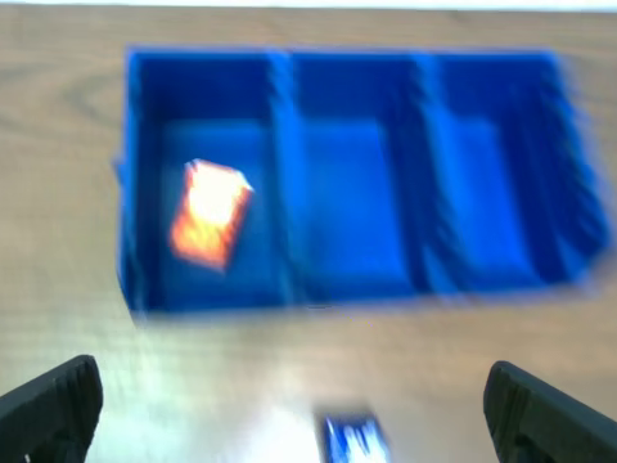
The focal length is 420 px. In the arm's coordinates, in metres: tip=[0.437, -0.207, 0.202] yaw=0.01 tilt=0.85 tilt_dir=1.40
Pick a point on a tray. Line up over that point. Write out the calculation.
Tray: at (345, 58)
Spot straight below the gripper: (243, 388)
Offset right in the picture ≈ 0.051 m
Offset up in the picture ≈ 0.213 m
Picture right, in the arm's axes = (cos(yaw), sin(yaw)) = (cos(0.01), sin(0.01)) = (1.000, 0.010)
Picture up, in the arm's axes = (-sin(yaw), cos(yaw)) = (-0.010, 1.000)
Move = offset right · picture right + offset up · picture up = 0.051 · (1.000, 0.010) + 0.213 · (-0.010, 1.000) = (0.049, 0.214) m
New position = tip + move = (0.437, -0.207) + (0.049, 0.214) = (0.486, 0.007) m
Distance to move = √(0.049² + 0.214²) = 0.220 m
Lined up already (within 0.02 m)? 0.220 ≥ 0.02, so no
